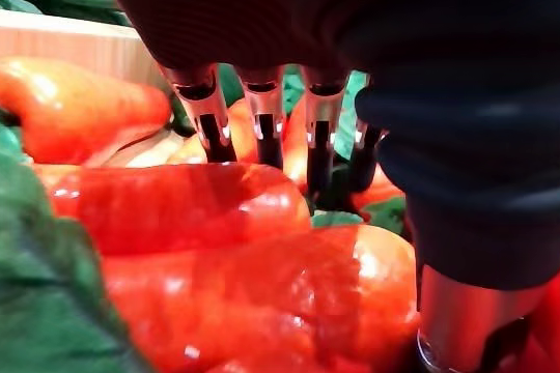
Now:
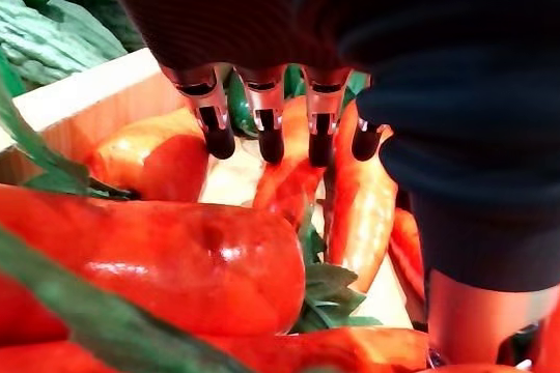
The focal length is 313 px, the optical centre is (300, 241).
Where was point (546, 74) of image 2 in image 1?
on the gripper
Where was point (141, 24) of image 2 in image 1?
on the gripper
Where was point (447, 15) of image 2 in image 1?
on the gripper
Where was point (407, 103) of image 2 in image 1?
on the gripper
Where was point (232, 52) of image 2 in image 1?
on the gripper
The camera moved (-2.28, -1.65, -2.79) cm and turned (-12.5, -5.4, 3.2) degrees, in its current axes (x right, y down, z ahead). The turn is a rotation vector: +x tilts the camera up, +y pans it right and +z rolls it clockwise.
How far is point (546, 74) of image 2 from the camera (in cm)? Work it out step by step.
Same point in image 1: it moves with the camera, so can't triangulate
Depth by eye ≈ 4.5 cm
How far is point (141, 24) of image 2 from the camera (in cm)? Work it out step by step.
Same point in image 1: it moves with the camera, so can't triangulate
Depth by eye ≈ 7.3 cm
